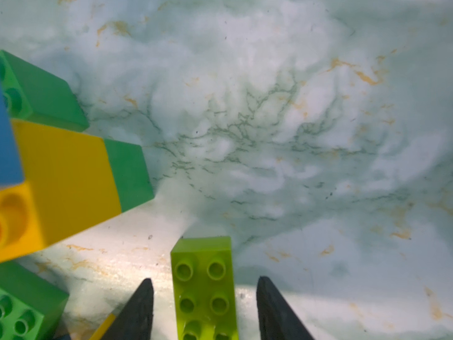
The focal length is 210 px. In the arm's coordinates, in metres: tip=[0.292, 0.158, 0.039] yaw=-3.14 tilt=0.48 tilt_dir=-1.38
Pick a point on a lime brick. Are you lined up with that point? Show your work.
Lime brick: at (204, 311)
Spot straight below the gripper: (200, 290)
Gap right in the image: about 0.001 m
Gap up in the image: about -0.006 m
Image right, in the arm's axes = (cos(yaw), sin(yaw)) = (cos(-3.14), sin(-3.14)) = (-1.000, -0.002)
Image up, in the arm's axes = (-sin(yaw), cos(yaw)) = (0.002, -1.000)
Move = gap right * image right + gap up * image up = 0.001 * (-1.000, -0.002) + (-0.006) * (0.002, -1.000) = (-0.001, 0.006) m
Target = tip + move = (0.292, 0.158) + (-0.001, 0.006) = (0.291, 0.164) m
Distance to move = sqrt((-0.001)^2 + 0.006^2) = 0.006 m
Lined up (within 0.02 m)? 0.006 < 0.02, so yes
